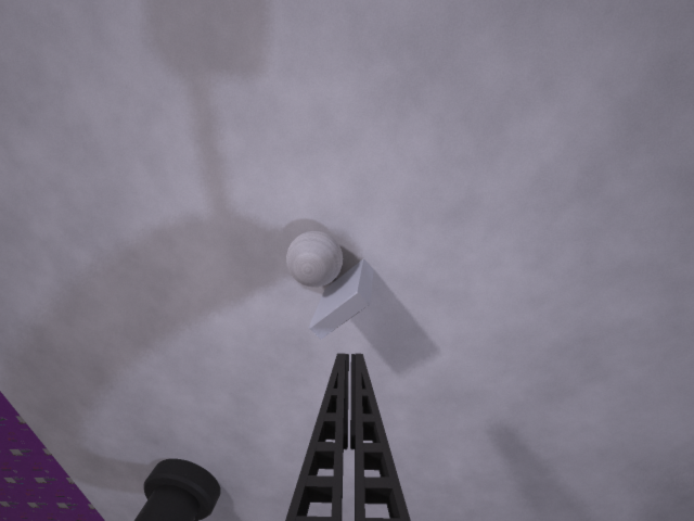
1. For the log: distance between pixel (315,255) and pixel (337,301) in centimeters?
3 centimetres
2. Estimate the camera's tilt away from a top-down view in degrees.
23°
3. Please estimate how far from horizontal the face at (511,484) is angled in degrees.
0°
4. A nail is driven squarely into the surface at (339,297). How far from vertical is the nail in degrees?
89°
